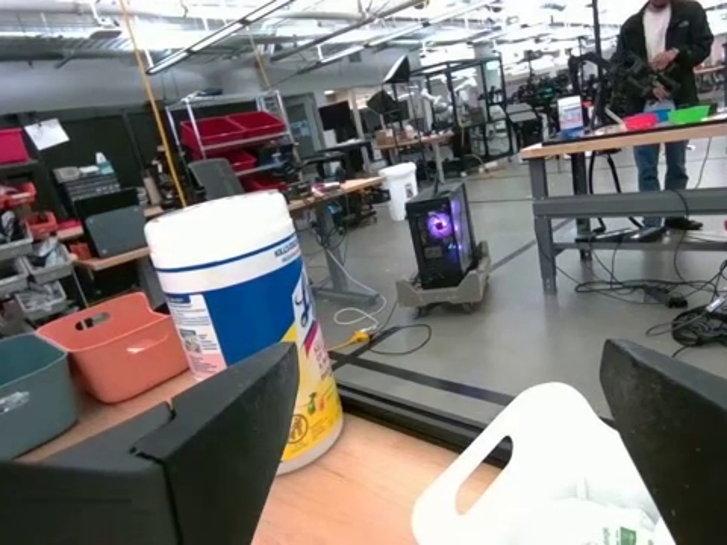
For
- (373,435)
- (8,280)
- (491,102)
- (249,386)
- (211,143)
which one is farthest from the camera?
(491,102)

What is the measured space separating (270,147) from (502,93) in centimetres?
211.9

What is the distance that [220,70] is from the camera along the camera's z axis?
419.0cm

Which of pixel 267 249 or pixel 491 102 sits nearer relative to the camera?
pixel 267 249

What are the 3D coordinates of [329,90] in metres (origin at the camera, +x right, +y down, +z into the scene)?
(-0.298, -1.639, 4.436)

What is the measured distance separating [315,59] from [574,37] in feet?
7.71

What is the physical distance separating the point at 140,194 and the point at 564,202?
6.039 feet

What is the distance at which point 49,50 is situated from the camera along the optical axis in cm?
343.8

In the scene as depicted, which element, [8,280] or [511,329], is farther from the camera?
[511,329]

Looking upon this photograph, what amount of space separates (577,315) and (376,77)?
3262 mm

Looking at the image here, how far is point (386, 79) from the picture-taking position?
417.2 centimetres

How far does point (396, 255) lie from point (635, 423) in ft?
11.21

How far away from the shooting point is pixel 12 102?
3.46 metres

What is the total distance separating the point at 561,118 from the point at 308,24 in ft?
9.74

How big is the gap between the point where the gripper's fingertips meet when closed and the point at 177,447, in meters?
0.06

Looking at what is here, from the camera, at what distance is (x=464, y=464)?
0.27 m

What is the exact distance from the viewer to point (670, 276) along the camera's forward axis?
235.7 cm

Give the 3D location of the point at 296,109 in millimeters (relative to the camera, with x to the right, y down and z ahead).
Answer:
(-568, -1393, 4246)

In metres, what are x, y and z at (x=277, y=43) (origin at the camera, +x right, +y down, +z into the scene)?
(-0.690, -1.869, 4.045)

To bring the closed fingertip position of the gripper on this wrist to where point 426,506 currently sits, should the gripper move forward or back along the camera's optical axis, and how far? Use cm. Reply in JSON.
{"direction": "forward", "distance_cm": 15.9}

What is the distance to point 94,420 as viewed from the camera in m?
0.57

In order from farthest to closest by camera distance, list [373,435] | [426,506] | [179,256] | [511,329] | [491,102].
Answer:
[491,102] > [511,329] > [373,435] > [179,256] > [426,506]

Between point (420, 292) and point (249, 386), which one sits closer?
point (249, 386)

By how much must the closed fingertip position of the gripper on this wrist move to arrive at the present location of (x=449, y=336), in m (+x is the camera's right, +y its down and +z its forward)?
(0.378, 0.277, 2.131)

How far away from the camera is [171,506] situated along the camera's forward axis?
0.06 meters

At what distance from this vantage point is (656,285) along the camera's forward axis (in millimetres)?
2285

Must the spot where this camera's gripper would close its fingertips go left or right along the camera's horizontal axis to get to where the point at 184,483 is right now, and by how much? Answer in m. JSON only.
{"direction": "left", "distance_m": 0.042}
